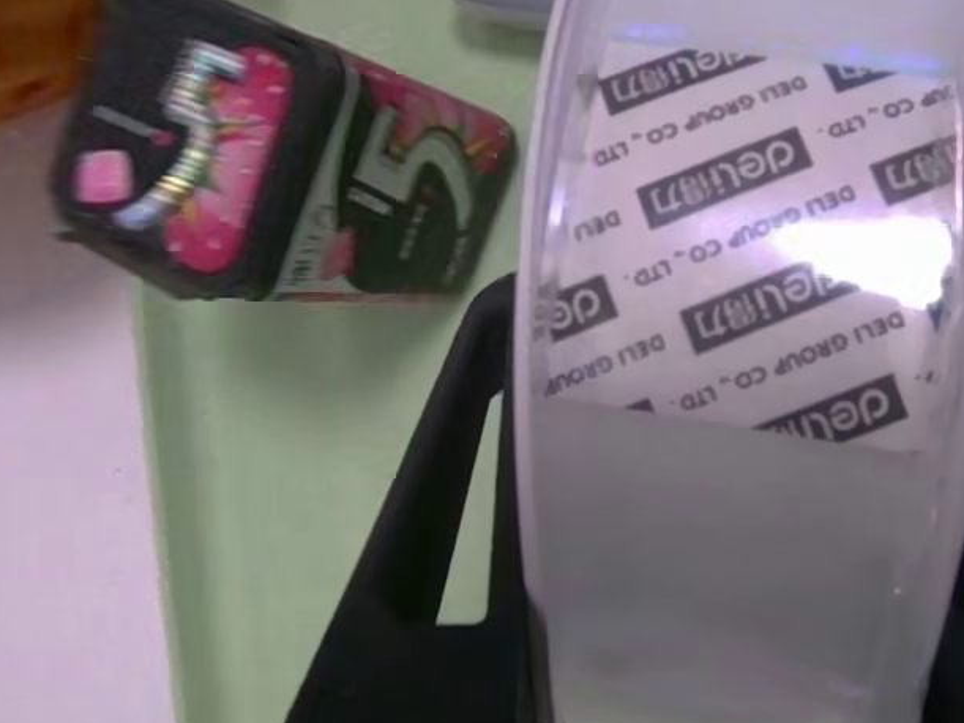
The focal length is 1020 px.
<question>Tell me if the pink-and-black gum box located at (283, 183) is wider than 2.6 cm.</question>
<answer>yes</answer>
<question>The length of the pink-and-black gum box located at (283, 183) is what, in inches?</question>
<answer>3.2 in</answer>
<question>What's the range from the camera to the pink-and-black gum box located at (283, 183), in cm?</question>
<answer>15.0 cm</answer>
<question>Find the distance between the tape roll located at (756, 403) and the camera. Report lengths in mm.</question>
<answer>77 mm</answer>
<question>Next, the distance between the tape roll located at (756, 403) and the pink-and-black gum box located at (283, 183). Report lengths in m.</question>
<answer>0.098 m</answer>
